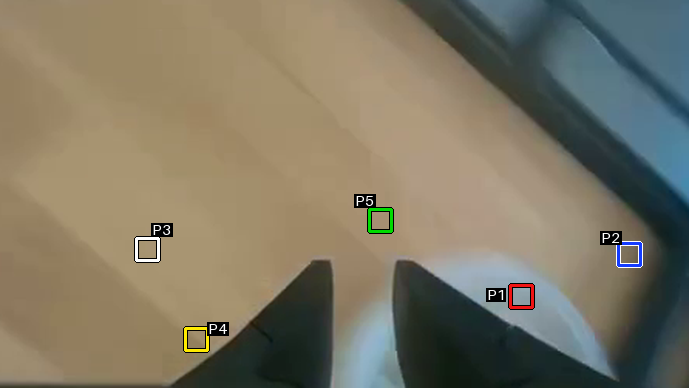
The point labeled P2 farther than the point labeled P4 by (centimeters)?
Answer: I'd say 10.4 cm.
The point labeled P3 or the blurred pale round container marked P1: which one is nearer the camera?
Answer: That would be the point labeled P3.
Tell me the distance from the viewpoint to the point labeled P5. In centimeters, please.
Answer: It's 28.4 cm away.
